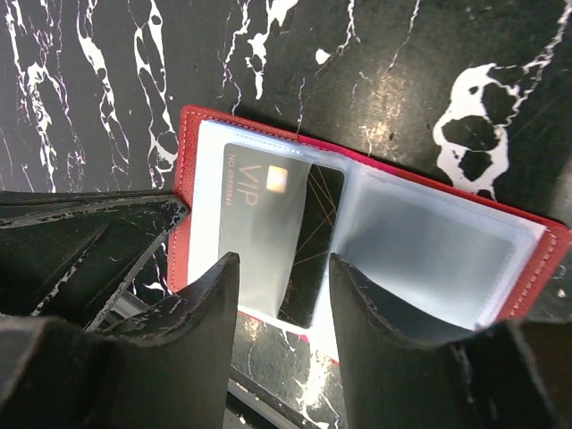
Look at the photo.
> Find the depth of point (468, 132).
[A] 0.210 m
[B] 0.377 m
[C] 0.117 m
C
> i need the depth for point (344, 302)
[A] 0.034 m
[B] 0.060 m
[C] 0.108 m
C
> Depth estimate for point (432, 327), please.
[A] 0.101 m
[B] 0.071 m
B
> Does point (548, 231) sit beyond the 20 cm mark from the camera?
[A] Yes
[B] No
B
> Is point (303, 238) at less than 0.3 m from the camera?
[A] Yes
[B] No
A
